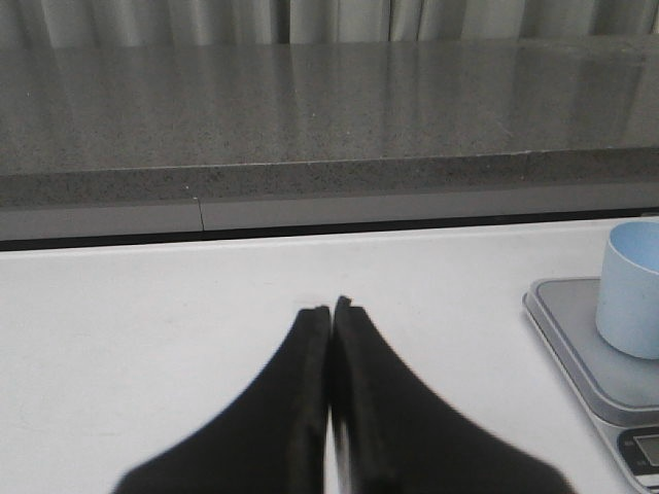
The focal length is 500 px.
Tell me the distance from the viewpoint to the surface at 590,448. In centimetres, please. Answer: About 35.4 centimetres.
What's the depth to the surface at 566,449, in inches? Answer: About 13.9 inches.
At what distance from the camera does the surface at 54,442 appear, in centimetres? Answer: About 36.2 centimetres.
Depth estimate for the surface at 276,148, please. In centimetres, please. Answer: About 58.2 centimetres.
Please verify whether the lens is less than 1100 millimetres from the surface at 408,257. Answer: Yes.
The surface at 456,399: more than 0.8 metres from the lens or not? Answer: No.
